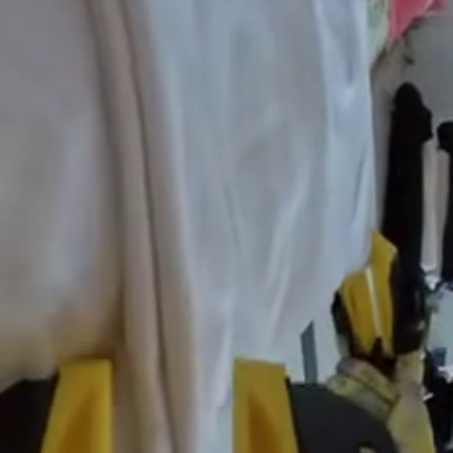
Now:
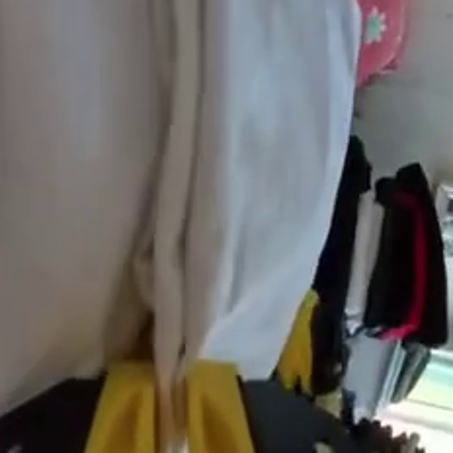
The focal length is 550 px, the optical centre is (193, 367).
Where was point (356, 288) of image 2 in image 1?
[429, 240]
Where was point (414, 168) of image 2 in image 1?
out of view
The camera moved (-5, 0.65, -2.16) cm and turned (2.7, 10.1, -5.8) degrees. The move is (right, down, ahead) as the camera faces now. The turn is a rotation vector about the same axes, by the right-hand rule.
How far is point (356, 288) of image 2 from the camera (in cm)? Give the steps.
Same point in image 1: (429, 240)
Lens distortion: too large to triangulate
Depth ≈ 156.6 cm
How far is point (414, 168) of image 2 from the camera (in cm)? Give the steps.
Same point in image 1: out of view, so can't triangulate
Depth ≈ 154.2 cm
